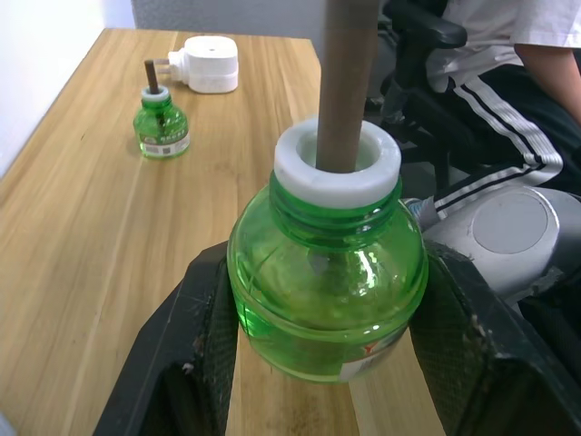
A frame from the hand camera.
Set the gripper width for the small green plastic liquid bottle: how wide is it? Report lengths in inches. 1.6
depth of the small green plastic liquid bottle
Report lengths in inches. 2.6
